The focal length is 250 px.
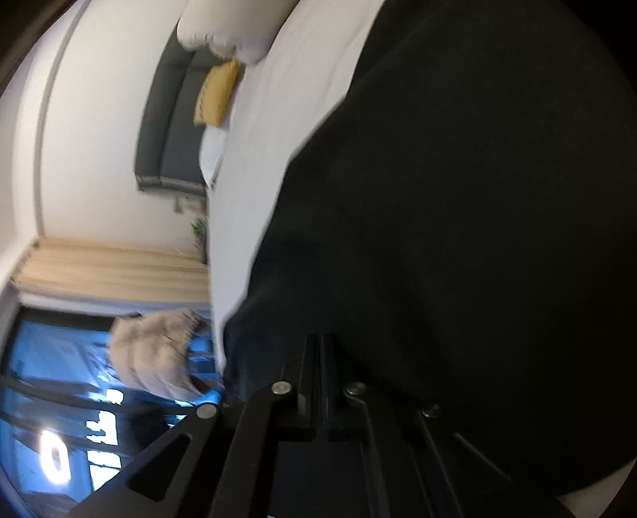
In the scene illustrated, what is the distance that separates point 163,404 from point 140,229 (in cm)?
157.2

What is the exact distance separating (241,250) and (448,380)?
0.49m

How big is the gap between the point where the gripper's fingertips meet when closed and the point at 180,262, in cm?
221.5

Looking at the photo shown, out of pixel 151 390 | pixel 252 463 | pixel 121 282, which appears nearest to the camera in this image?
pixel 252 463

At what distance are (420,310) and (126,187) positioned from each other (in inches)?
93.72

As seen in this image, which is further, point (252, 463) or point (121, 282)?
point (121, 282)

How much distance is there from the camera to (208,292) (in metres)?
1.91

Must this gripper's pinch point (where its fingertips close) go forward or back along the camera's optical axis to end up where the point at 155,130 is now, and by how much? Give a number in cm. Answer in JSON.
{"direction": "forward", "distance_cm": 115.9}

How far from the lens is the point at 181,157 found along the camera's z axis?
60.37 inches

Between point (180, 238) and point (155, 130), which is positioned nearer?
point (155, 130)

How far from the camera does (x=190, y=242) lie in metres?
2.11

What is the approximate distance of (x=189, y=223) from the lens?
6.551 ft

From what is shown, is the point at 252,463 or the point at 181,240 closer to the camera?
the point at 252,463

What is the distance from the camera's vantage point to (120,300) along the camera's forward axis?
4.786 ft

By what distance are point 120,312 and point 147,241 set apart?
75.8 cm

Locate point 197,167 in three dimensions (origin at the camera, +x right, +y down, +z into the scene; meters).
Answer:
(-1.001, -0.874, 1.639)

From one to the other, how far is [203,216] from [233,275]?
169.6 cm

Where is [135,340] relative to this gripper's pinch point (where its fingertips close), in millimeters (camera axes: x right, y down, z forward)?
(-1123, 345, 986)

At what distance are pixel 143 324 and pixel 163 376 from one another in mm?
345

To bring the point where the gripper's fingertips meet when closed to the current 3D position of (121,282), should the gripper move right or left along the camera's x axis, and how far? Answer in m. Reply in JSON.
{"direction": "left", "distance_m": 1.673}

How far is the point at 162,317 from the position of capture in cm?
122.8

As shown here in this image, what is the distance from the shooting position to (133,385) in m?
1.06

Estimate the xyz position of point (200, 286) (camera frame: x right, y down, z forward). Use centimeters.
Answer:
(-103.3, 8.2, 189.9)

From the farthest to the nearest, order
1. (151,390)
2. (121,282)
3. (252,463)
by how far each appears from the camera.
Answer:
(121,282) > (151,390) > (252,463)

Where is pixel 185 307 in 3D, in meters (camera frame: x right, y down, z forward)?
(-1.091, 0.250, 1.732)

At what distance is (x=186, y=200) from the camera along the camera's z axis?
185.7 cm

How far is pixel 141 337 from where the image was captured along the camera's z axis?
113.3 centimetres
